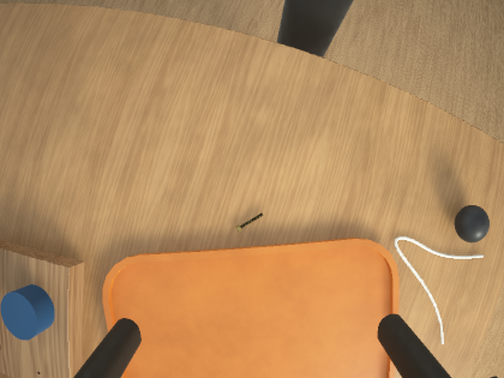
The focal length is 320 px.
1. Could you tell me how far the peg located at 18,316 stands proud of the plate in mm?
34 millimeters
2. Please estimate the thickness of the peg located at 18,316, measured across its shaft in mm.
51 millimeters
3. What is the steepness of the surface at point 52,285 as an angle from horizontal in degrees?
0 deg
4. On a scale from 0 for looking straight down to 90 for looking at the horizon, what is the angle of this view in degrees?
3 deg
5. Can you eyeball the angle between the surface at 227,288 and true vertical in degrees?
90 deg
